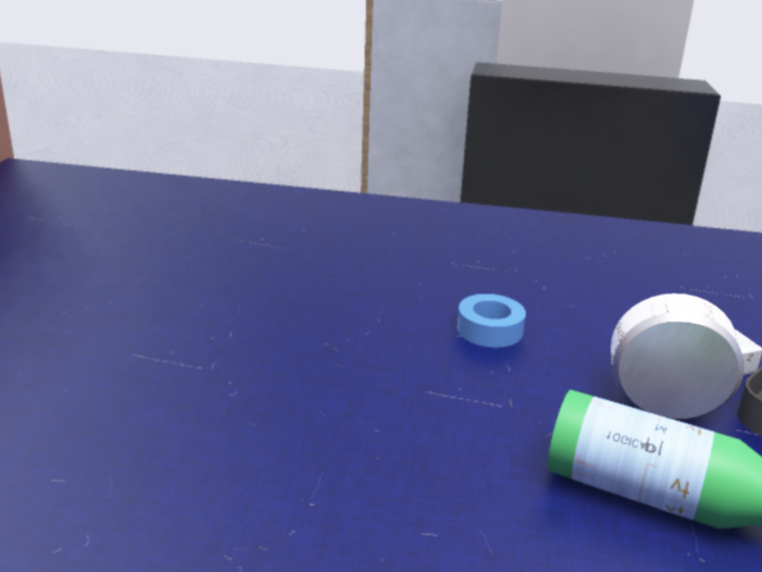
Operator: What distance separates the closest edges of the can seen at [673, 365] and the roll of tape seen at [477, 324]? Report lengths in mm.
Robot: 84 millimetres
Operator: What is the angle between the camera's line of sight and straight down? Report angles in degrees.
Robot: 63°
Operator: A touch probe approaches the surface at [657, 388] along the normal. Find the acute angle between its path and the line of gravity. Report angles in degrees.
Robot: 90°
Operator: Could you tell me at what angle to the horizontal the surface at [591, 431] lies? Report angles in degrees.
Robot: 43°
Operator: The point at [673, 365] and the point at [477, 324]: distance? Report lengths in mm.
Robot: 156 millimetres
